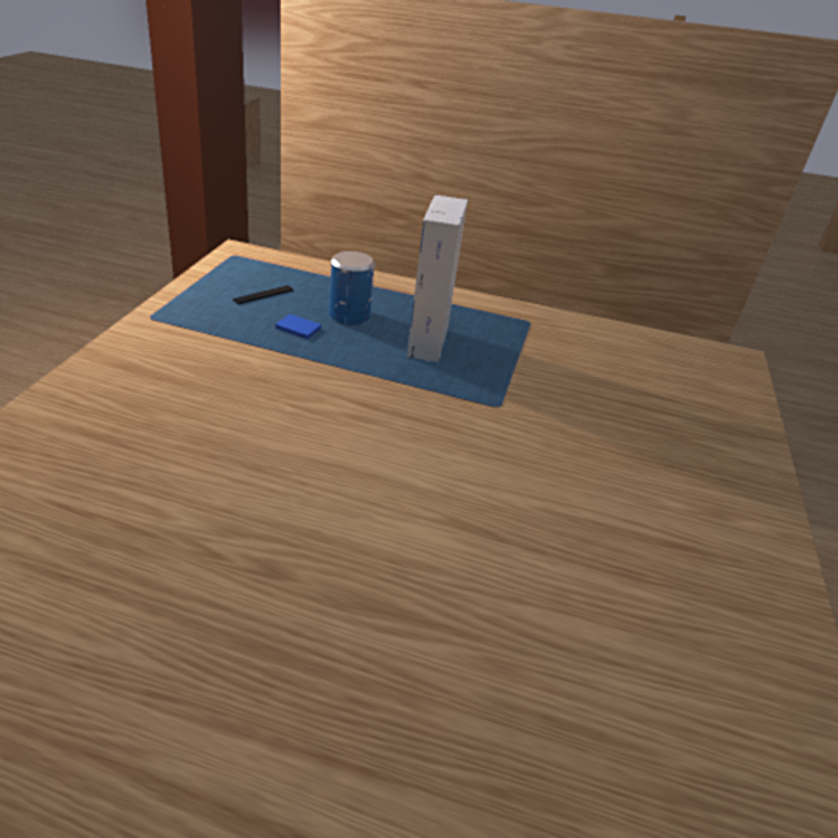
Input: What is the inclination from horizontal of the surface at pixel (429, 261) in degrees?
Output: 90
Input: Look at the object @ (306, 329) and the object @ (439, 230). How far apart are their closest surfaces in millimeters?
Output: 158
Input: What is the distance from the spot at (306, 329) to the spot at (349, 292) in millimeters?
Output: 97
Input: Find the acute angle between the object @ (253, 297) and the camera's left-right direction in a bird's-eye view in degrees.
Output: 40
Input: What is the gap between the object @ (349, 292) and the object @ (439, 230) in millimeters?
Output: 86
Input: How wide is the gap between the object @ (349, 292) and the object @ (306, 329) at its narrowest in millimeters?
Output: 34
